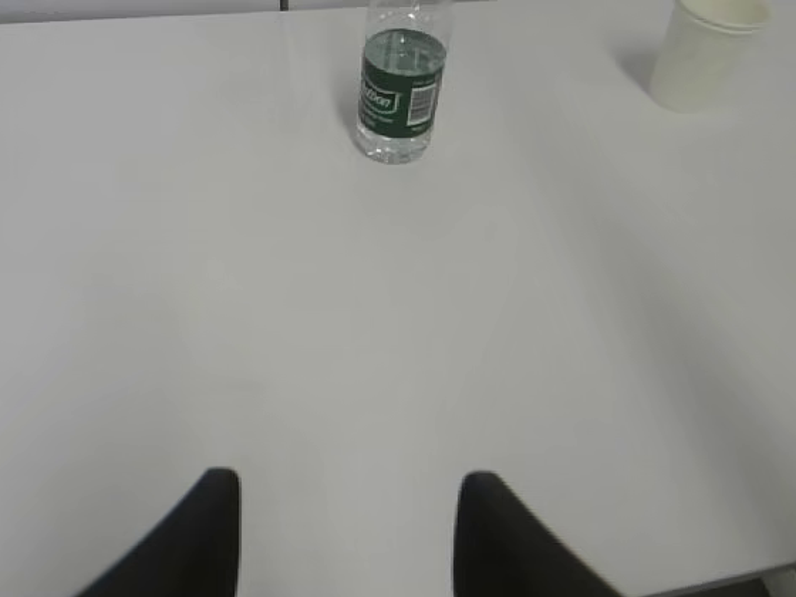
1. Operator question: how far should I jog the arm left/right and up/down to center on the bottle near (407, 34)?
1: right 1 inch; up 3 inches
2: left 1 inch; up 3 inches
3: right 1 inch; down 3 inches
4: left 1 inch; down 3 inches
1
2. How far ahead, along the approach direction, is the bottle near (407, 34) from the gripper fingers?
1: 19 inches
2: 13 inches
3: 27 inches
2
